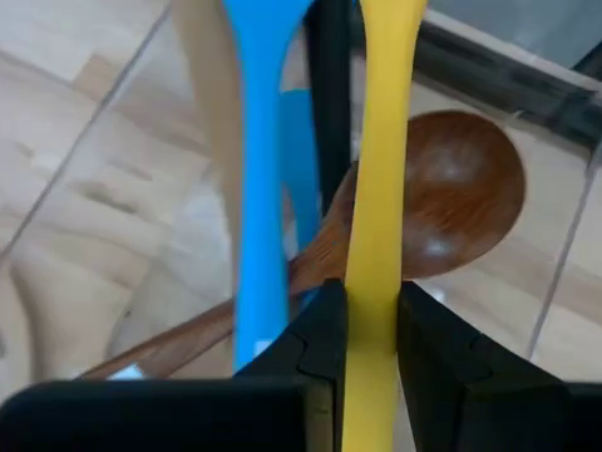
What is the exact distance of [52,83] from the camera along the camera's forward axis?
0.247 meters

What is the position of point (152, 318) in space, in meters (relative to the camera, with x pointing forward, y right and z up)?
(0.217, -0.076, -0.048)

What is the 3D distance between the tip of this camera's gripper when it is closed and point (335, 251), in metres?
0.041

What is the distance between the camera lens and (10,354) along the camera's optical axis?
21.5 centimetres

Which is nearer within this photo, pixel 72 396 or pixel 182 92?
pixel 72 396

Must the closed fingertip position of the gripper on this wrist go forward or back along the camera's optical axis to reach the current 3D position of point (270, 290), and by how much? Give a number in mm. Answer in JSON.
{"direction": "forward", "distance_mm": 40}

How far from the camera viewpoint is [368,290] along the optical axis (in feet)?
0.314

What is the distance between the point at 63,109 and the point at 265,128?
15.8 centimetres

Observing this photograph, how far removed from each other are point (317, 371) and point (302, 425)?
0.025 meters

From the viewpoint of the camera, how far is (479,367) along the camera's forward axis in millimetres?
60

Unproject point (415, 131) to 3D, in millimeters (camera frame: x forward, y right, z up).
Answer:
(140, 40, 33)

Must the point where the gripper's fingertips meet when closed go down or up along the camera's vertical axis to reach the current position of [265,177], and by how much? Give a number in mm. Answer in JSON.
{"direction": "up", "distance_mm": 36}

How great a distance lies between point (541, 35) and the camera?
9.39 inches

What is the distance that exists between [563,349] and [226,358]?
6.97 inches

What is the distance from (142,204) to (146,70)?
0.081m

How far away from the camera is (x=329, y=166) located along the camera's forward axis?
172 millimetres

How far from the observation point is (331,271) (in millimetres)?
148

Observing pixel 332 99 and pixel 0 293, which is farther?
pixel 0 293

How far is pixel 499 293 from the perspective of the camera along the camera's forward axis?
0.699ft

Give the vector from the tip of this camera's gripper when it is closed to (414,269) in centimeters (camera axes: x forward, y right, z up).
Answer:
(4.1, 2.3, 0.3)

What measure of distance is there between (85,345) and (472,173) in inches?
7.93

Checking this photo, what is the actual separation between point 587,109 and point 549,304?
0.374ft

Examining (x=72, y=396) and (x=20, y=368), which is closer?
(x=72, y=396)

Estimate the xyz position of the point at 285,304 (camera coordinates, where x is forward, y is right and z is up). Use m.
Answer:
(0.150, -0.005, -0.029)

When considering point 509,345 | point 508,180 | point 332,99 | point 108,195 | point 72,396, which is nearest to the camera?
point 72,396

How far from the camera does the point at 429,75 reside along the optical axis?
0.791 ft

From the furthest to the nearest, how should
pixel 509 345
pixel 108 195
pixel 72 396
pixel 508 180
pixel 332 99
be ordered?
1. pixel 108 195
2. pixel 509 345
3. pixel 332 99
4. pixel 508 180
5. pixel 72 396
